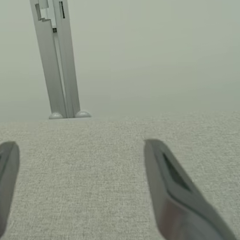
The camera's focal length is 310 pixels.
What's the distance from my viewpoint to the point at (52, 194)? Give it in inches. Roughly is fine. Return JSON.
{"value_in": 12}
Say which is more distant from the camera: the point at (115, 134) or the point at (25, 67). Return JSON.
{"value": "point at (25, 67)"}
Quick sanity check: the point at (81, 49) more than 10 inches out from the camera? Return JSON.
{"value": true}
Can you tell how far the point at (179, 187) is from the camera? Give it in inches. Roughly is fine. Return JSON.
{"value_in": 3}
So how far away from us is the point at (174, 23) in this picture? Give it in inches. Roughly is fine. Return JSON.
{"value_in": 27}
